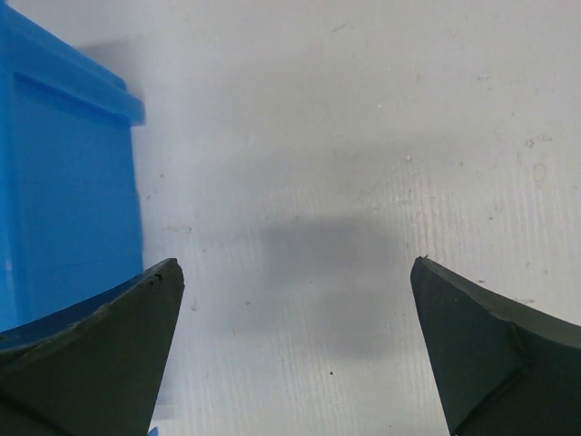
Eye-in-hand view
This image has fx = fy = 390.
Figure out whether the spot at (427, 322) or the spot at (144, 184) is nearer the camera.
A) the spot at (144, 184)
B) the spot at (427, 322)
B
Is the spot at (291, 387) out past 60cm from the camera?
A) No
B) Yes
A
The spot at (229, 408): less than 15cm from camera?
A) Yes
B) No
B
What depth would a depth sensor at the camera report for the spot at (388, 91)?
A) 16.0cm
B) 23.4cm
B
What distance separates the spot at (408, 165) from the camera?
A) 15.9cm
B) 7.5cm
C) 10.9cm
D) 23.2cm
D
